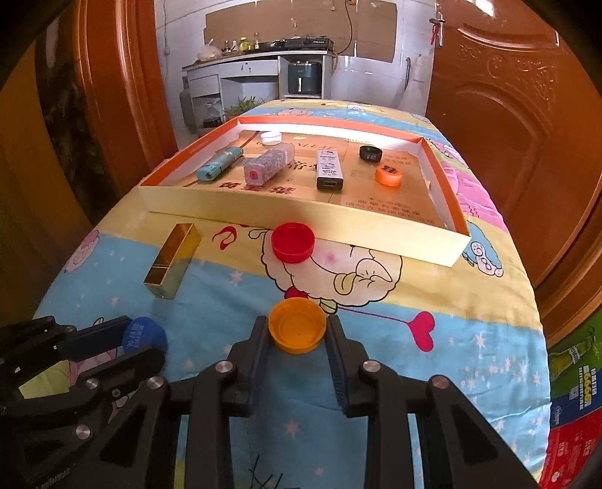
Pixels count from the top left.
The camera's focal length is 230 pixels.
Q: How wide is the red cap, so I know how far to open the claw? Answer in centimeters. Use a full sentence.
A: A gripper closing on the red cap needs an opening of about 3.0 cm.
Q: which of the orange lid at 297,321 and the red cap does the camera see from farther away
Use a full sentence.
A: Comparing how far the orange lid at 297,321 and the red cap are from the camera, the farther is the red cap.
Q: How far is the red cap at 293,240 located from the orange lid at 297,321? Answer in centimeters. Use a full sentence.
A: Between the red cap at 293,240 and the orange lid at 297,321, the distance is 6.4 cm.
